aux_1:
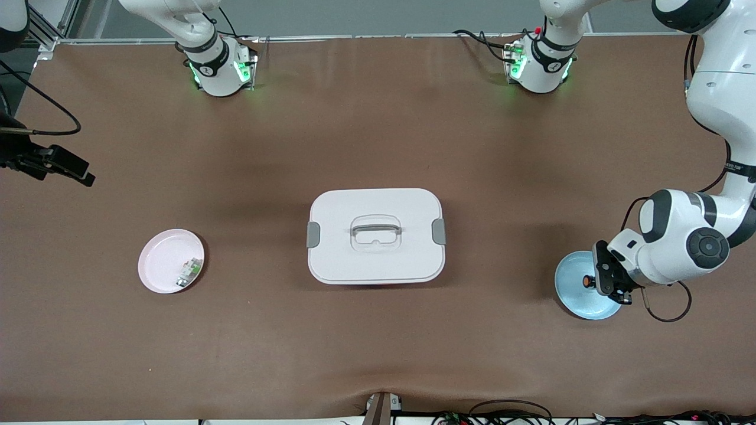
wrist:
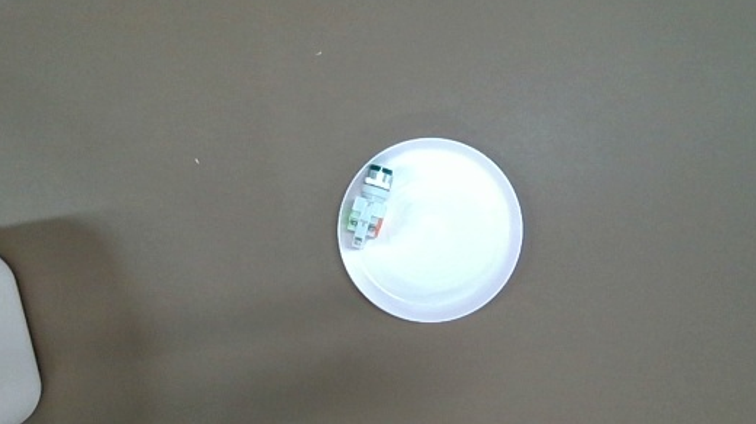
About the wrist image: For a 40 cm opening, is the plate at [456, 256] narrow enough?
Yes
